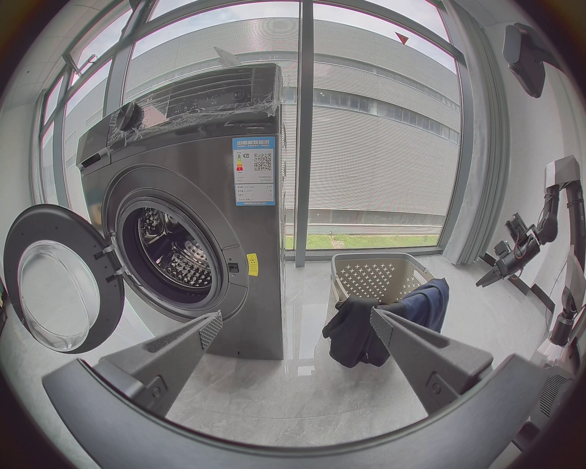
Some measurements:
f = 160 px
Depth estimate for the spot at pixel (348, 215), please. 113.3 cm.
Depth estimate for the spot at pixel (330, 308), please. 60.3 cm.
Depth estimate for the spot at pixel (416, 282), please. 52.7 cm.
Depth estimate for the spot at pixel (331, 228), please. 116.9 cm.
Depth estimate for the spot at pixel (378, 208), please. 111.5 cm.
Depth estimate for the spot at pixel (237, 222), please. 27.3 cm.
